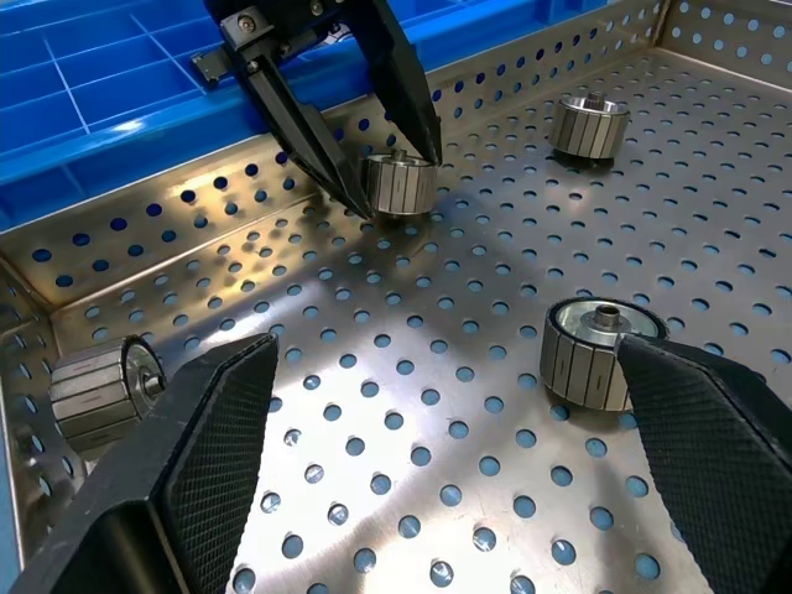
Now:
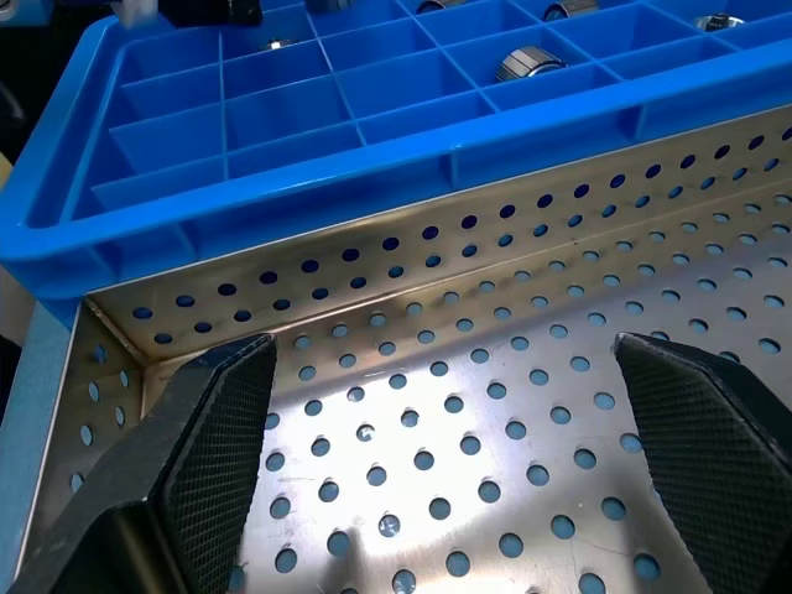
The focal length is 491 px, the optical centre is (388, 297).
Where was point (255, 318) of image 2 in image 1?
[147, 252]
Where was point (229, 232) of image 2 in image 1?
[112, 170]
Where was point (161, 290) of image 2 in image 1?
[57, 229]
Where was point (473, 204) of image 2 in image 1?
hidden
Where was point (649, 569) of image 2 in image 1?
[475, 330]
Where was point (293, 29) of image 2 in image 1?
[122, 29]
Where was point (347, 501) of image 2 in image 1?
hidden
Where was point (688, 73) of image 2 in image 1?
[443, 18]
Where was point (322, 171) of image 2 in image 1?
[183, 108]
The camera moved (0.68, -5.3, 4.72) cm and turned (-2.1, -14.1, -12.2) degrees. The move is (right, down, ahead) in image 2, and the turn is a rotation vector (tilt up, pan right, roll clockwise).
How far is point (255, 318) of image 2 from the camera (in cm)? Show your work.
In image 1: (147, 252)
Lens distortion: small
Without the rotation = (147, 252) rotated by (2.1, 14.1, 12.2) degrees = (297, 204)
Disparity in y = 204 - 318 = -114 px
Pixels from centre = 204 - 297 = -93 px
Depth = (focal length * move down - pixels from centre * move ahead) / disparity = (491 * (-5.3) - (-93) * 4.72) / (-114) = (-2602.3 - (-438.96)) / (-114) = -2163.34 / (-114) = 19.0 cm
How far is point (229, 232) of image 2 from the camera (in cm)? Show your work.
In image 1: (112, 170)
Lens distortion: small
Without the rotation = (112, 170) rotated by (2.1, 14.1, 12.2) degrees = (282, 124)
Disparity in y = 124 - 232 = -108 px
Pixels from centre = 124 - 297 = -173 px
Depth = (focal length * move down - pixels from centre * move ahead) / disparity = (491 * (-5.3) - (-173) * 4.72) / (-108) = (-2602.3 - (-816.56)) / (-108) = -1785.74 / (-108) = 16.5 cm
